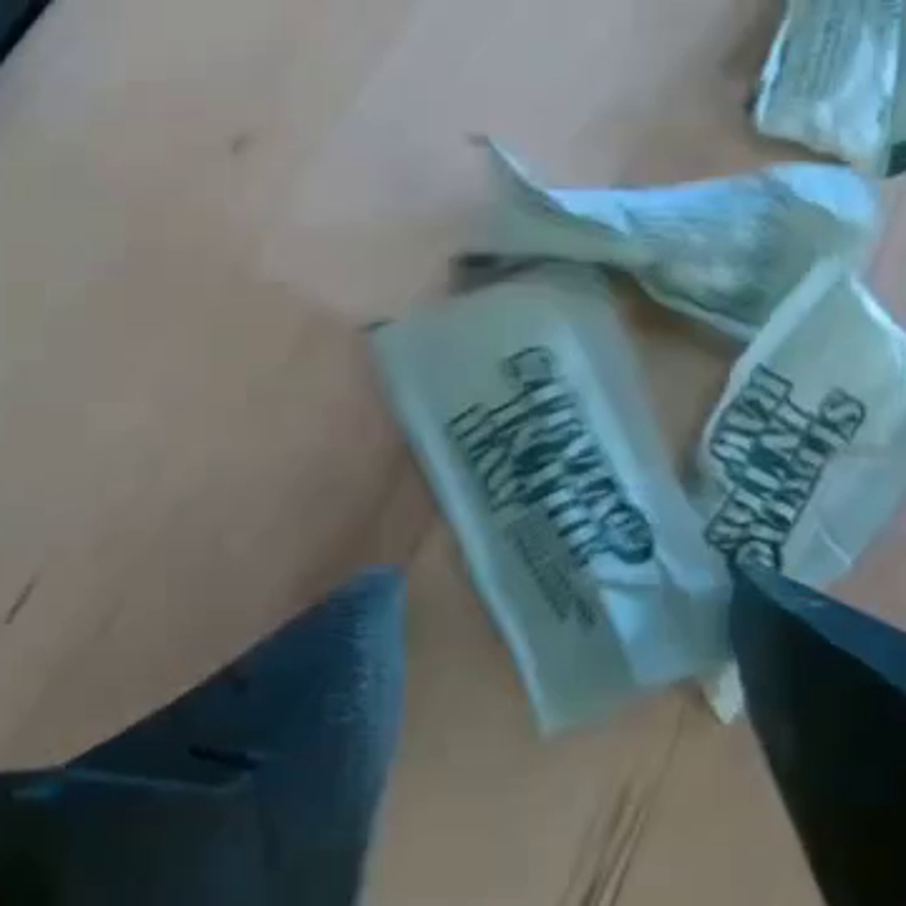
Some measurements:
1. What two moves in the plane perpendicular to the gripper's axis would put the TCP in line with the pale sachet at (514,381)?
0.3 inches to the left, 1.0 inches up
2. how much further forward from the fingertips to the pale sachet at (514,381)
0.7 inches
